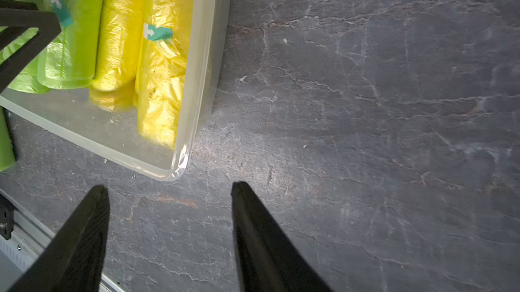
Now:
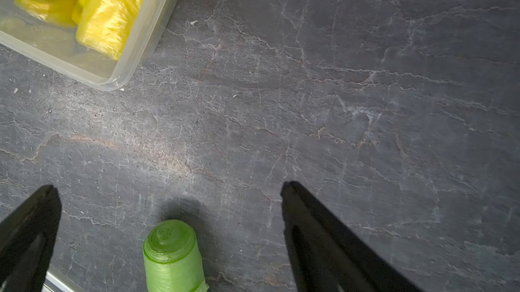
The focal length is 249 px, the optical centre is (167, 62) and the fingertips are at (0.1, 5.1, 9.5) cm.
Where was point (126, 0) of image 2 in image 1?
[169, 99]
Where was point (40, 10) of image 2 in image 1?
[108, 103]
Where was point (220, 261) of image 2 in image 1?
out of view
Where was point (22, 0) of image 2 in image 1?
[94, 98]
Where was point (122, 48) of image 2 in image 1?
[175, 139]
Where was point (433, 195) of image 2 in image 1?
out of view
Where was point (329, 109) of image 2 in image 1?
[429, 150]
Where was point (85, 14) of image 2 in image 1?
[140, 109]
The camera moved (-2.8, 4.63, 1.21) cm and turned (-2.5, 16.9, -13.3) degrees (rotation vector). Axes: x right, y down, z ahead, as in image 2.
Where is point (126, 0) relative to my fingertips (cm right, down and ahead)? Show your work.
Match in image 1: (169, 99)
Lens distortion: small, but non-square pixels can throw off triangulation
Depth by eye ≈ 15.4 cm
Right of the camera ≈ -2.5 cm
Down from the camera ≈ -3.6 cm
Offset = (right, down, depth) − fingertips = (-2.5, -3.6, 15.4) − (0.1, 5.1, 9.5) = (-2.6, -8.7, 5.9) cm
Between the fingers? no
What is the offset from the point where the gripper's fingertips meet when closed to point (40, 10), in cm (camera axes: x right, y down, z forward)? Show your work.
Match in image 1: (108, 103)
Lens distortion: small, but non-square pixels can throw off triangulation
Depth by eye ≈ 21.0 cm
Right of the camera ≈ -10.7 cm
Down from the camera ≈ -4.1 cm
Offset = (right, down, depth) − fingertips = (-10.7, -4.1, 21.0) − (0.1, 5.1, 9.5) = (-10.8, -9.2, 11.5) cm
Between the fingers? no
